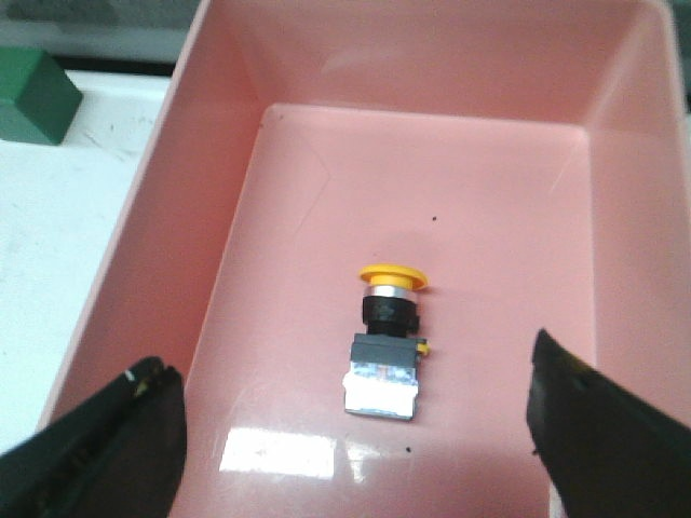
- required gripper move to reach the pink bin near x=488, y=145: Right 9 cm; up 1 cm; forward 25 cm
